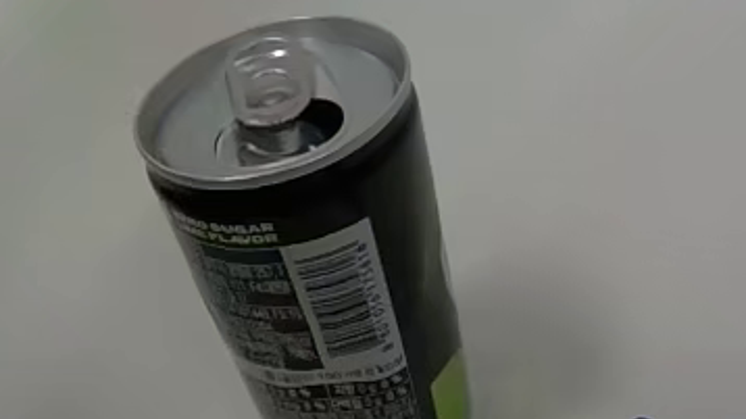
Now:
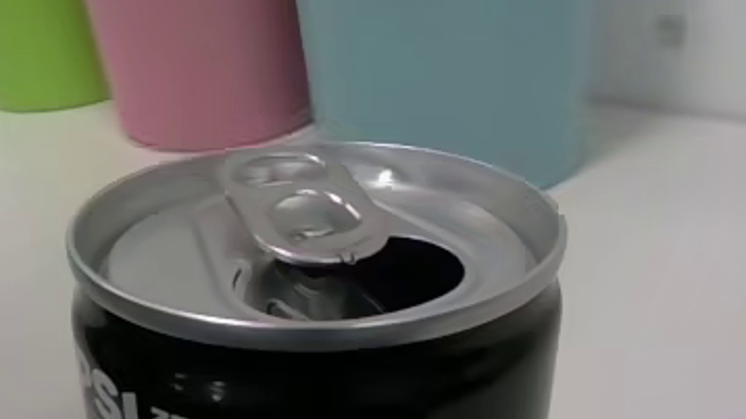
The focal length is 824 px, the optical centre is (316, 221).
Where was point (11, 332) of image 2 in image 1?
[21, 46]
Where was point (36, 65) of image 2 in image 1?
out of view
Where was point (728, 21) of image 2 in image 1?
out of view
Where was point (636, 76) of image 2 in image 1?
out of view
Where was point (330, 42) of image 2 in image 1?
out of view
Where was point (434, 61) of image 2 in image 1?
out of view
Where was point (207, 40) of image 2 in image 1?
out of view
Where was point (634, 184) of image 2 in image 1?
out of view
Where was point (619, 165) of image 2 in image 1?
out of view
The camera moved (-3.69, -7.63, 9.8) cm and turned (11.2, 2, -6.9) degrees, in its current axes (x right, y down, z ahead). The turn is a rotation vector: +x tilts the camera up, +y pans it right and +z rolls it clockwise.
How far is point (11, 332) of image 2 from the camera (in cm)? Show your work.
In image 1: (21, 46)
Lens distortion: small
Corrected for the turn = (21, 46) rotated by (-11.2, -2, 6.9) degrees = (10, 173)
Disparity in y = 173 - 332 = -159 px
Pixels from centre = 173 - 221 = -48 px
Depth = (focal length * move down - pixels from centre * move ahead) / disparity = (824 * (-7.63) - (-48) * 9.8) / (-159) = (-6287.12 - (-470.4)) / (-159) = -5816.72 / (-159) = 36.6 cm
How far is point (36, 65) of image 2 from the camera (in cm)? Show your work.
In image 1: out of view, so can't triangulate
Depth ~ 59.2 cm
